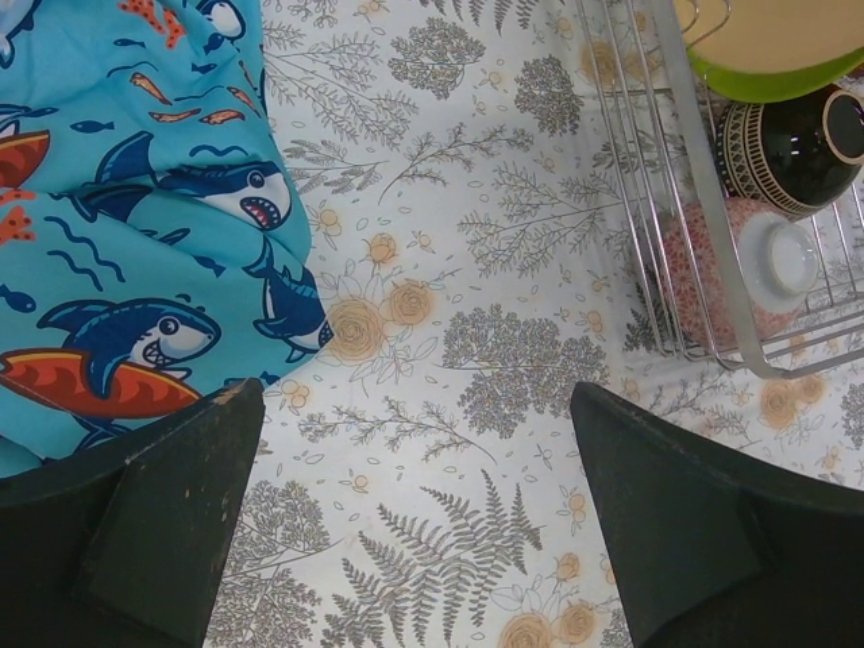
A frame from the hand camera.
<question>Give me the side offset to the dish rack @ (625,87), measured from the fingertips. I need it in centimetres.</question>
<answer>right: 15.8</answer>
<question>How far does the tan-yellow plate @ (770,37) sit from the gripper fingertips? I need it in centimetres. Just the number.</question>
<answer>36.5</answer>
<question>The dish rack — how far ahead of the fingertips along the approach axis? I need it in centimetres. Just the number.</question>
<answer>32.4</answer>
